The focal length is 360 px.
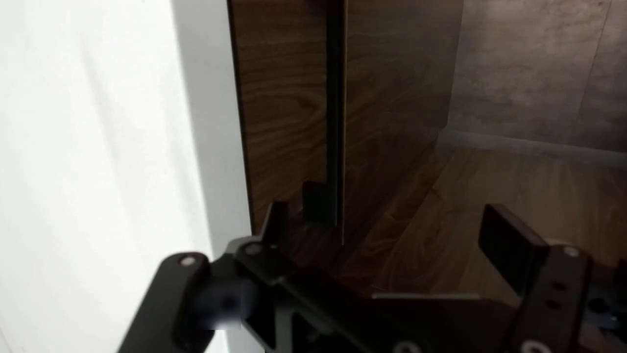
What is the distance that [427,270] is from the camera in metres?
0.45

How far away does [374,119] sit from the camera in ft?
1.43

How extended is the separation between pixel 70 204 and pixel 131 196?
8.4cm

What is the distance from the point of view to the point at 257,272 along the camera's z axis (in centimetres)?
10.4

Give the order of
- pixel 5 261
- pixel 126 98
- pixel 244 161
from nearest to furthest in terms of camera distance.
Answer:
1. pixel 126 98
2. pixel 244 161
3. pixel 5 261

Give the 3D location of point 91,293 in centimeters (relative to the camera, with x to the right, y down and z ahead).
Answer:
(-20.4, 10.6, 32.8)

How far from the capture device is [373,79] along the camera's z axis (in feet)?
1.33

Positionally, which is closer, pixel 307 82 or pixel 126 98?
pixel 126 98

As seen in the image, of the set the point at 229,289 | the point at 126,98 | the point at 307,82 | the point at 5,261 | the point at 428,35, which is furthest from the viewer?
the point at 428,35

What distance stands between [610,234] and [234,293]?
60.2cm

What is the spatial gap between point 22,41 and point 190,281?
233 mm

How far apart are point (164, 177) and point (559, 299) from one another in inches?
7.70

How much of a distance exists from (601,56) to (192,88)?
2.972 ft

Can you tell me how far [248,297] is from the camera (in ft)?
0.38

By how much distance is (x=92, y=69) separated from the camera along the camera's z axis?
0.678 ft

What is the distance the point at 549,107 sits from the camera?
84.1 cm

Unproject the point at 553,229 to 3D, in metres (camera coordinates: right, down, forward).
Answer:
(0.351, 0.076, 0.531)

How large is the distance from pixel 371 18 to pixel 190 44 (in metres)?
0.24

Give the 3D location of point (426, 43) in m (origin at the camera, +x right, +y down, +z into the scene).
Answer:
(0.177, -0.214, 0.574)

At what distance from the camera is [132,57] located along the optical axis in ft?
0.62

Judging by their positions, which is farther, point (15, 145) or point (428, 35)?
point (428, 35)

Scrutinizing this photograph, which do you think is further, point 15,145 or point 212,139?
point 15,145

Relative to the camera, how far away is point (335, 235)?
1.294 ft
